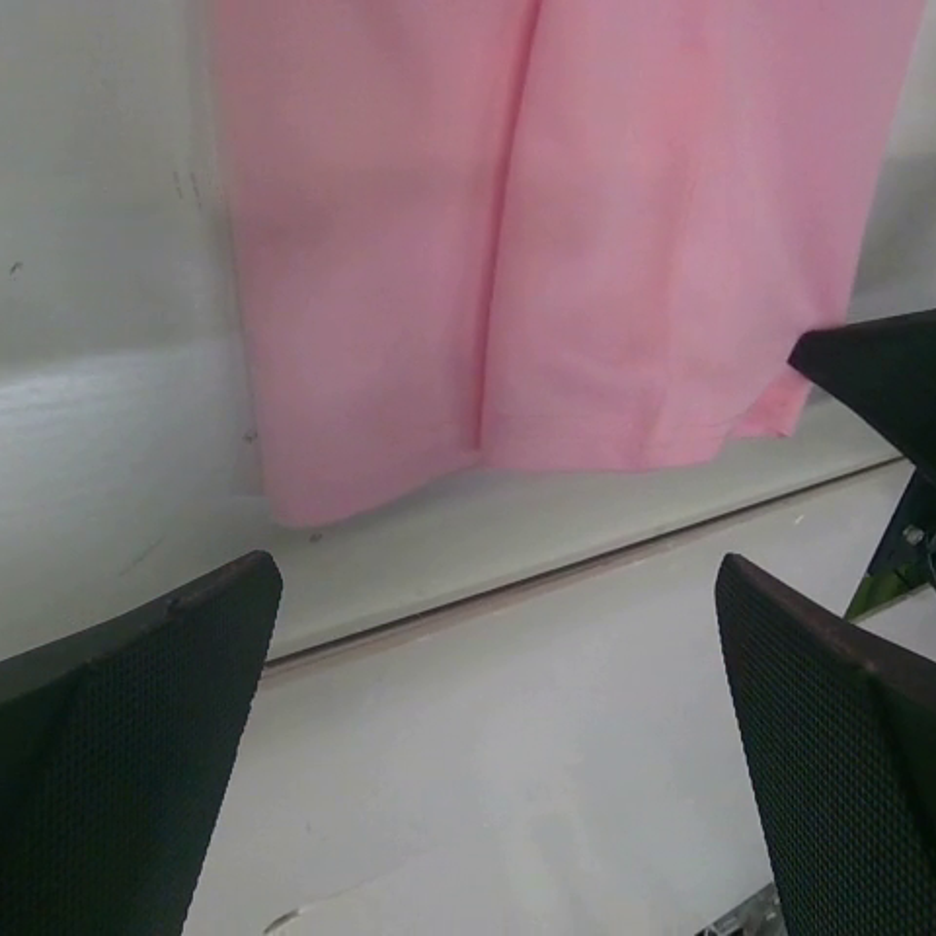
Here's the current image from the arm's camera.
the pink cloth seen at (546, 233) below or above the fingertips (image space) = above
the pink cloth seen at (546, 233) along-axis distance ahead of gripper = 10.7 cm
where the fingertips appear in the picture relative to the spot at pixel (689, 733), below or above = above
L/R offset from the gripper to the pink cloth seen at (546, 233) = 1.2 cm right
